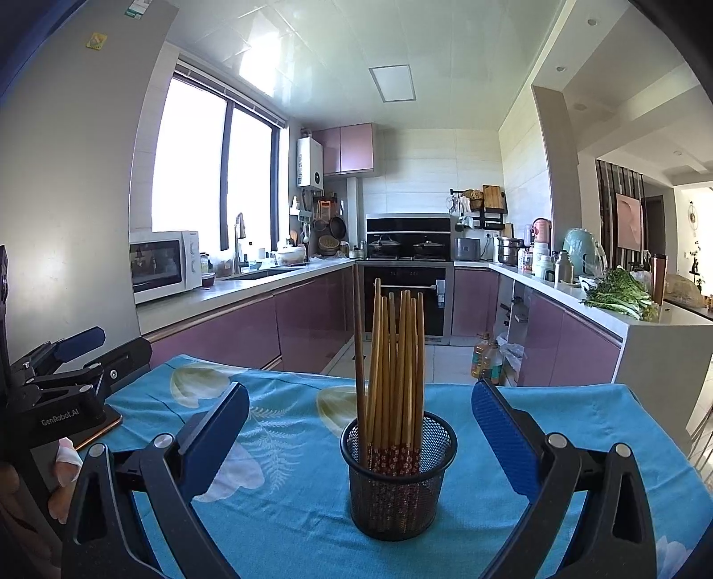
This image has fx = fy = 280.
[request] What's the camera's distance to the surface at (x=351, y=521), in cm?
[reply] 19.4 cm.
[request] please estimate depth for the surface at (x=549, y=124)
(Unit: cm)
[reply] 120.3 cm.
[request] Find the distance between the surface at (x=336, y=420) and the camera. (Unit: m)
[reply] 0.354 m.
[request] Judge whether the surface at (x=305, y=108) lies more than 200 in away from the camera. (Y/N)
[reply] N.
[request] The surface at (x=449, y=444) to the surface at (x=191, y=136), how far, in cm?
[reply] 197.6 cm.
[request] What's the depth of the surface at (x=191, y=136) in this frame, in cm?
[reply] 125.0 cm.
